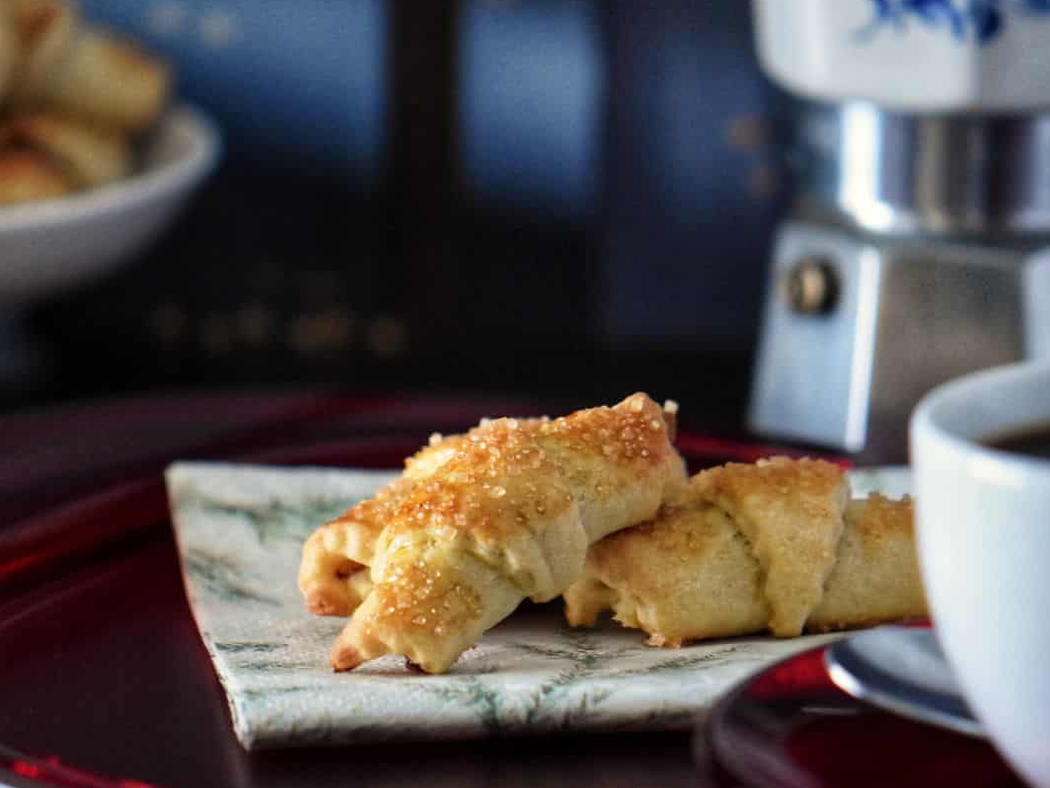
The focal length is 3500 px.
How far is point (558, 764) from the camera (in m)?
0.585
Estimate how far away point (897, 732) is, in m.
0.577
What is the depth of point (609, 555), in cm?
63.9
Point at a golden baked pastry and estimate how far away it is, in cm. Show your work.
Pixel: (485, 529)
Opposite edges: (311, 607), (668, 426)
Size in pixels = sqrt((668 - 311)^2 + (607 - 426)^2) = 400 px
Actual size: about 7.2 cm
Depth = focal length * actual size / size in pixels = 3500 * 7.2 / 400 = 63.0 cm
